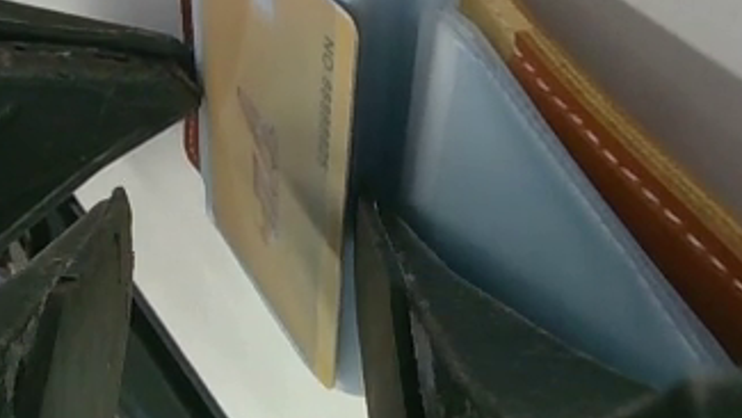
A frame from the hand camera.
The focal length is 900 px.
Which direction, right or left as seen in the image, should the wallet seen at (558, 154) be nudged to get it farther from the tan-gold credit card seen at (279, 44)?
Right.
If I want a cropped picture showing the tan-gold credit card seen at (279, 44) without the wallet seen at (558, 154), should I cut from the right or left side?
Right.
